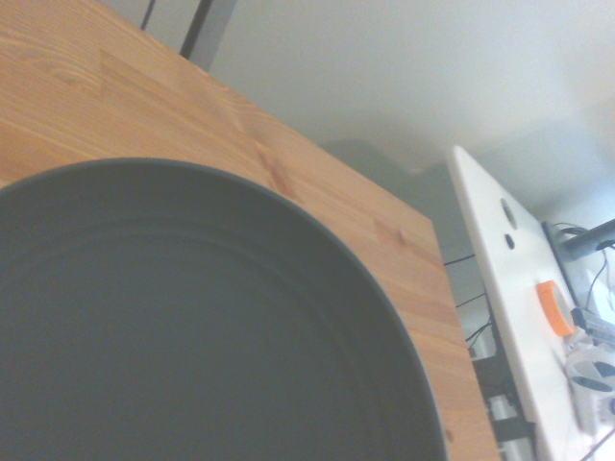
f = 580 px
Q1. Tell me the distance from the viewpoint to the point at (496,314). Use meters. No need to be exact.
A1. 0.87 m

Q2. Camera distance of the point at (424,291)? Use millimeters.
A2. 683 mm

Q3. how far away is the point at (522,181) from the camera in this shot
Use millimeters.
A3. 1310 mm

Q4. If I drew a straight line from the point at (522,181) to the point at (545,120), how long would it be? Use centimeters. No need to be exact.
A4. 22 cm

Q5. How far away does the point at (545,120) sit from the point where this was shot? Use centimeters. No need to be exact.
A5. 112 cm

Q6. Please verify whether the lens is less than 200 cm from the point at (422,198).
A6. Yes

